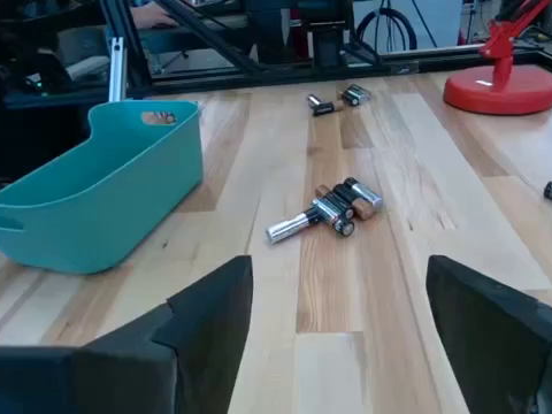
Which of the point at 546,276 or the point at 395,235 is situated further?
the point at 395,235

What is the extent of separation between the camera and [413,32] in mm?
1322

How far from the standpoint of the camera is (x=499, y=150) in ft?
1.292

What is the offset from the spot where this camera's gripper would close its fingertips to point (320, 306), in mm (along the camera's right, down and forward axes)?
(12, 49, 145)

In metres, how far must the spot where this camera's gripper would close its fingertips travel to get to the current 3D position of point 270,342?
0.145

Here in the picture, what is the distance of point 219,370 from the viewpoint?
0.258 feet

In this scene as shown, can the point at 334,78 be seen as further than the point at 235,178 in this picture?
Yes

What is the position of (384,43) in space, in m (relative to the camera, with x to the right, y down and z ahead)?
(0.415, -0.624, 1.390)

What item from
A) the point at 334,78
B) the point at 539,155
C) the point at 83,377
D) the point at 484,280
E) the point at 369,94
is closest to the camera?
the point at 83,377

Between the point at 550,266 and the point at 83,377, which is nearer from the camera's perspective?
the point at 83,377

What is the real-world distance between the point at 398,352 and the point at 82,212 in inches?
9.23

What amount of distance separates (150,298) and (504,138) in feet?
1.351

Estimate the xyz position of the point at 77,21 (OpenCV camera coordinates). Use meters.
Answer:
(-0.358, -0.336, 0.700)

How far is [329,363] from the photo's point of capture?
0.709 feet

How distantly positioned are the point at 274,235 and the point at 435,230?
0.134 m

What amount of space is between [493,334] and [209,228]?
296mm

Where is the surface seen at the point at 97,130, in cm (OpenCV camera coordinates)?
(-18.9, -8.1, 40.9)

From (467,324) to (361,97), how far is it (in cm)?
52.4

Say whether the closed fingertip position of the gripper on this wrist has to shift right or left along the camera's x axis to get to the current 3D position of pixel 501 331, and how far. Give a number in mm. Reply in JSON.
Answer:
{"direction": "right", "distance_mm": 25}

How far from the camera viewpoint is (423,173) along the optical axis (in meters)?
0.377

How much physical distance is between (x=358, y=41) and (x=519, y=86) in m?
0.295

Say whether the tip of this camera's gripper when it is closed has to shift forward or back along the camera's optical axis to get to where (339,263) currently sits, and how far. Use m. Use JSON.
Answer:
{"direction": "forward", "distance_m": 0.177}

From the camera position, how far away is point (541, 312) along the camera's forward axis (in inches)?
2.59

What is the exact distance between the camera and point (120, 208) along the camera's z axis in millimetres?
302

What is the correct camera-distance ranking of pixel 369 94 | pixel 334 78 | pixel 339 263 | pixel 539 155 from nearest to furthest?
1. pixel 339 263
2. pixel 539 155
3. pixel 369 94
4. pixel 334 78

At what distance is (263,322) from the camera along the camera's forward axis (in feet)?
0.814

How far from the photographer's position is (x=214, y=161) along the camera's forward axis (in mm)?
462
